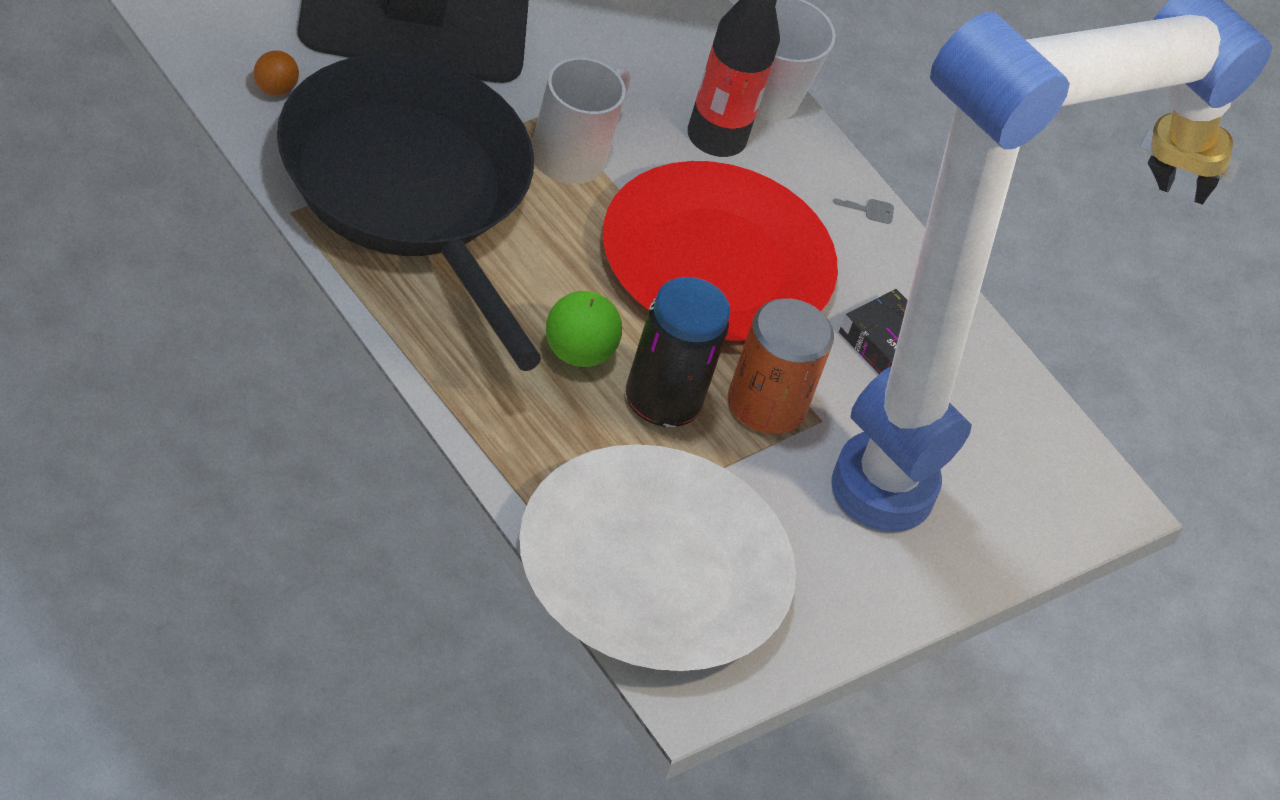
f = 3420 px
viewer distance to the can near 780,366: 3.01 metres
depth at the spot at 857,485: 3.02 metres
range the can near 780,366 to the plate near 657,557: 0.20 metres
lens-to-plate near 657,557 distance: 2.96 metres
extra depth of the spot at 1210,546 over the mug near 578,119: 0.97 metres
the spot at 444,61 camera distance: 3.29 metres
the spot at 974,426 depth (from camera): 3.14 metres
